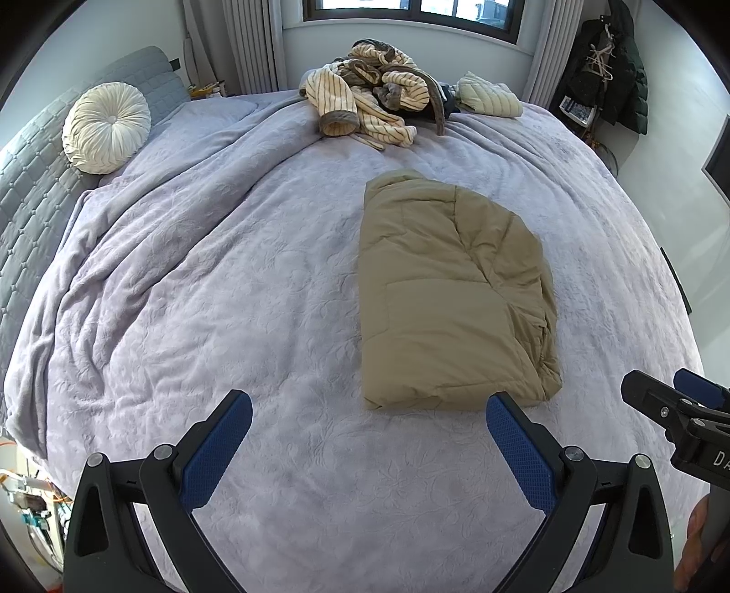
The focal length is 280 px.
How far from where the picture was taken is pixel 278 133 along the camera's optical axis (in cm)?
62.6

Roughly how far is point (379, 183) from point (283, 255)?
21.6cm

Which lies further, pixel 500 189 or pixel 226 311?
pixel 500 189

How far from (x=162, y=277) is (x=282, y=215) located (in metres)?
0.295

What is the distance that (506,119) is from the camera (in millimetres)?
812

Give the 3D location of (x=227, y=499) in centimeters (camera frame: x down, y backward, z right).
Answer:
(26.1, -29.9, -19.4)

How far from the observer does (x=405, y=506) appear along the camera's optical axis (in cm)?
28.0

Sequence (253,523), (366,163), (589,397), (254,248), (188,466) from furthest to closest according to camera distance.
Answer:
(366,163) → (254,248) → (589,397) → (253,523) → (188,466)

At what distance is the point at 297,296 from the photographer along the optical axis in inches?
17.90

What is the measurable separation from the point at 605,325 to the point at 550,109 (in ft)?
5.340

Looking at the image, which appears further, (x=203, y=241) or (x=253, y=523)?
(x=203, y=241)

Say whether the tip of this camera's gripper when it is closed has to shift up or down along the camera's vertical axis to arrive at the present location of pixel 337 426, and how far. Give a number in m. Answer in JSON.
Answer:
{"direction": "down", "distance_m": 0.111}

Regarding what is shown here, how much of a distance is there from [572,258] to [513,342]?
0.354 meters

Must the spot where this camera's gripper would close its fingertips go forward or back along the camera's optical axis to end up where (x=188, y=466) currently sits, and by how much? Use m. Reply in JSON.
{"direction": "back", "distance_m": 0.069}

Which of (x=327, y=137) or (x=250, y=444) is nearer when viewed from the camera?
(x=250, y=444)

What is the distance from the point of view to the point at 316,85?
2.230ft

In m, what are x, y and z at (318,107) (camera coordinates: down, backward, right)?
(-0.614, -0.677, -0.140)

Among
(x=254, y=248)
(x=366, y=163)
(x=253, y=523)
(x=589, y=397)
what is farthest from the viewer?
(x=366, y=163)

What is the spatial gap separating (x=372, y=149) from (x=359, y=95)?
24.3cm

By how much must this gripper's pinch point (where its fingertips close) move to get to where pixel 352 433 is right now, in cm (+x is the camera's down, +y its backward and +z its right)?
(11.5, -20.3, -1.6)

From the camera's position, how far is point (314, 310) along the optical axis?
1.444 ft

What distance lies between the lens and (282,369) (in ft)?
1.303

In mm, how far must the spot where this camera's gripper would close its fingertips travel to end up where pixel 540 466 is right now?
85

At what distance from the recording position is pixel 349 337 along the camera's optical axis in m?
0.414

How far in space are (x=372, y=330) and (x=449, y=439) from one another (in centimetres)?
17.2

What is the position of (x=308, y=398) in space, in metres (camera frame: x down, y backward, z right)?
(0.117, -0.375, -0.079)

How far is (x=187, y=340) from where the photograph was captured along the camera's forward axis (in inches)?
16.27
